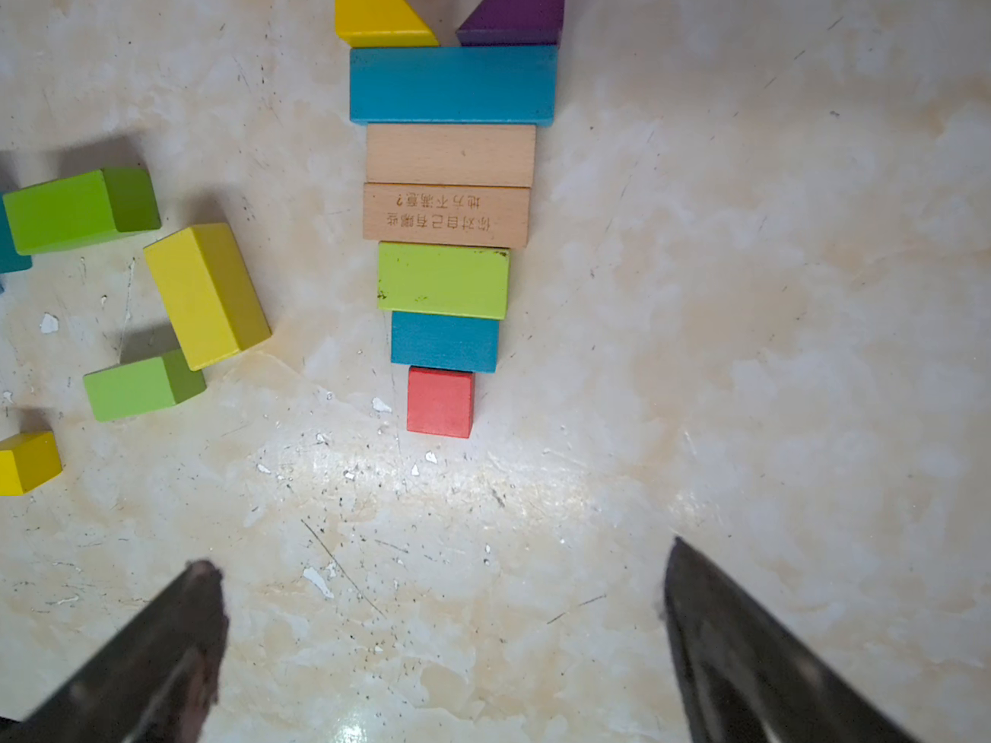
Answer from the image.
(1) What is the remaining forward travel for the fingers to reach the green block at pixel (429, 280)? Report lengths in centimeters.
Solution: 14.9 cm
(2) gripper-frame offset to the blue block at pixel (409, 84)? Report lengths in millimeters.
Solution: left: 18 mm, up: 65 mm, forward: 174 mm
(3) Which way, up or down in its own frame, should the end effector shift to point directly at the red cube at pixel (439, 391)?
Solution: down
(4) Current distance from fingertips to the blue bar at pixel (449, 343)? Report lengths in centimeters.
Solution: 14.4 cm
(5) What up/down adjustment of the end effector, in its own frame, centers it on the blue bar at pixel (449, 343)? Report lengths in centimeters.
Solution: down: 3.6 cm
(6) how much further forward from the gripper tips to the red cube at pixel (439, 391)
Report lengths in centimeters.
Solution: 13.3 cm
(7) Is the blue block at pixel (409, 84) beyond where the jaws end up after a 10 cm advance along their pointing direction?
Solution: yes
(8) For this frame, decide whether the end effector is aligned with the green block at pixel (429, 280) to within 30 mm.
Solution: yes
